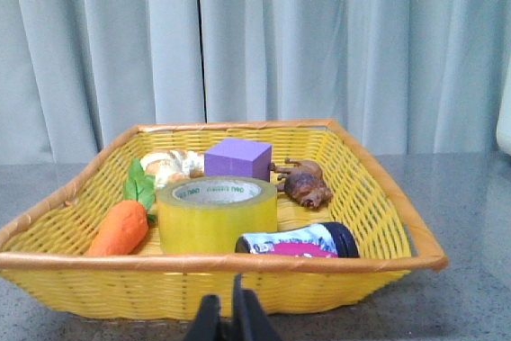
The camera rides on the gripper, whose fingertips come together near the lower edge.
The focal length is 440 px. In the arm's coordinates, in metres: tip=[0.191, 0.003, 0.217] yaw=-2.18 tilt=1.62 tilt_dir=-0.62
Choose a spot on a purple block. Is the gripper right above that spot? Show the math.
Purple block: at (237, 157)
Where the gripper would land: below the picture
Offset right in the picture ≈ 0.009 m
Offset up in the picture ≈ 0.375 m
Picture right, in the arm's axes = (cos(yaw), sin(yaw)) = (cos(-2.18), sin(-2.18)) = (-0.572, -0.820)
Picture up, in the arm's axes = (-sin(yaw), cos(yaw)) = (0.820, -0.572)
Move = offset right * picture right + offset up * picture up = 0.009 * (-0.572, -0.820) + 0.375 * (0.820, -0.572) = (0.302, -0.222) m
New position = tip + move = (0.191, 0.003) + (0.302, -0.222) = (0.493, -0.219) m
Distance to move = sqrt(0.302^2 + (-0.222)^2) = 0.375 m
Lined up (within 0.02 m)? 0.375 >= 0.02, so no
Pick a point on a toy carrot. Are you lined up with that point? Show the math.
Toy carrot: at (122, 229)
Where the gripper would land: below the picture
Offset right in the picture ≈ -0.097 m
Offset up in the picture ≈ 0.261 m
Picture right, in the arm's axes = (cos(yaw), sin(yaw)) = (cos(-2.18), sin(-2.18)) = (-0.572, -0.820)
Picture up, in the arm's axes = (-sin(yaw), cos(yaw)) = (0.820, -0.572)
Move = offset right * picture right + offset up * picture up = -0.097 * (-0.572, -0.820) + 0.261 * (0.820, -0.572) = (0.270, -0.070) m
New position = tip + move = (0.191, 0.003) + (0.270, -0.070) = (0.461, -0.067) m
Distance to move = sqrt(0.270^2 + (-0.070)^2) = 0.279 m
Lined up (within 0.02 m)? 0.279 >= 0.02, so no
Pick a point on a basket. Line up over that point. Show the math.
Basket: at (83, 281)
Where the gripper would land: below the picture
Offset right in the picture ≈ -0.094 m
Offset up in the picture ≈ 0.145 m
Picture right, in the arm's axes = (cos(yaw), sin(yaw)) = (cos(-2.18), sin(-2.18)) = (-0.572, -0.820)
Picture up, in the arm's axes = (-sin(yaw), cos(yaw)) = (0.820, -0.572)
Move = offset right * picture right + offset up * picture up = -0.094 * (-0.572, -0.820) + 0.145 * (0.820, -0.572) = (0.173, -0.006) m
New position = tip + move = (0.191, 0.003) + (0.173, -0.006) = (0.364, -0.003) m
Distance to move = sqrt(0.173^2 + (-0.006)^2) = 0.173 m
Lined up already (within 0.02 m)? 0.173 >= 0.02, so no
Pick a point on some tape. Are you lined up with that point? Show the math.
Tape: at (204, 211)
Where the gripper would land: below the picture
Offset right in the picture ≈ -0.022 m
Offset up in the picture ≈ 0.237 m
Picture right, in the arm's axes = (cos(yaw), sin(yaw)) = (cos(-2.18), sin(-2.18)) = (-0.572, -0.820)
Picture up, in the arm's axes = (-sin(yaw), cos(yaw)) = (0.820, -0.572)
Move = offset right * picture right + offset up * picture up = -0.022 * (-0.572, -0.820) + 0.237 * (0.820, -0.572) = (0.207, -0.118) m
New position = tip + move = (0.191, 0.003) + (0.207, -0.118) = (0.398, -0.115) m
Distance to move = sqrt(0.207^2 + (-0.118)^2) = 0.238 m
Lined up (within 0.02 m)? 0.238 >= 0.02, so no
